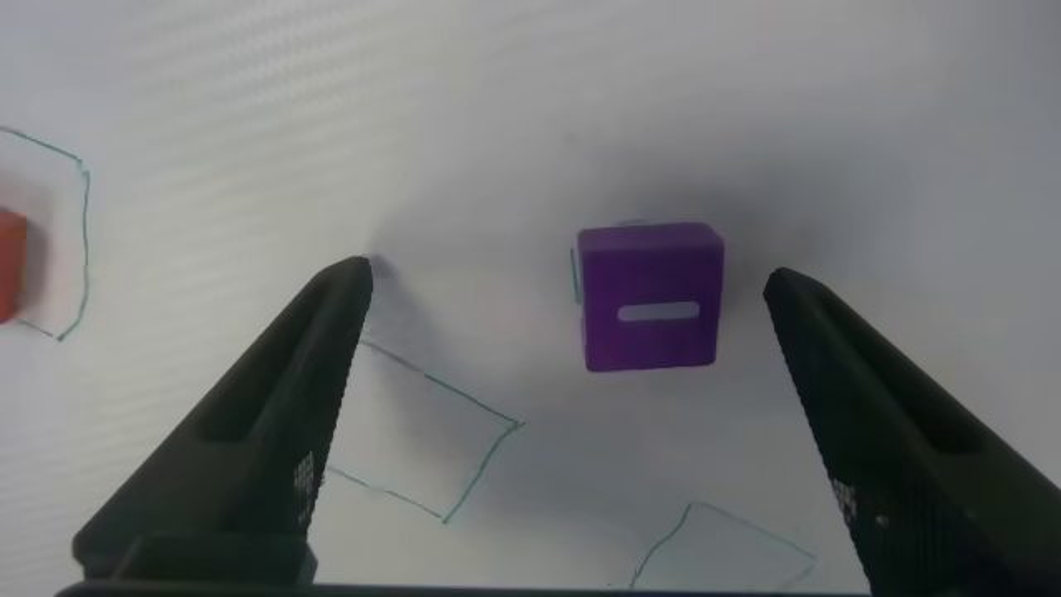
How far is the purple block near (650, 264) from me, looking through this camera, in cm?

11.2 cm

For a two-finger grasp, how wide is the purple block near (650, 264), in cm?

2.9 cm

